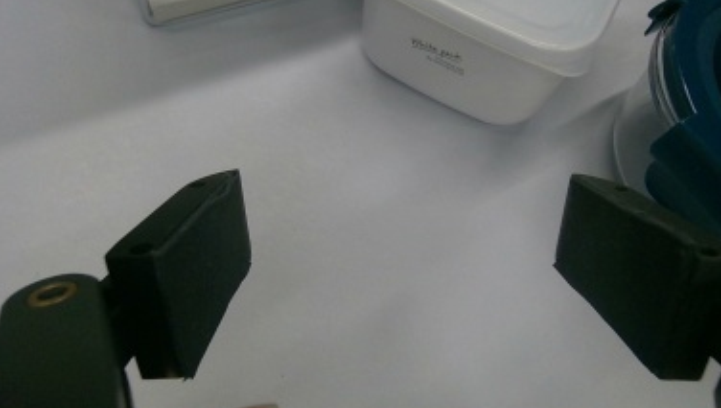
> Give me the range from the camera to the white container near [488, 43].
A) 35.9 cm B) 24.7 cm C) 17.0 cm D) 52.0 cm
C
> Which is nearer to the camera, would you say: the spot at [568, 127] or the spot at [413, 397]?
A) the spot at [568, 127] B) the spot at [413, 397]
B
> Which is more close to camera, the spot at [595, 184] or the spot at [288, 73]?
A) the spot at [595, 184] B) the spot at [288, 73]
A
> Which of these two is further from the camera: the spot at [112, 43], the spot at [438, 403]?
A) the spot at [112, 43] B) the spot at [438, 403]
A
> Can you tell if the spot at [526, 226] is more than 50 cm away from the camera?
A) Yes B) No
B
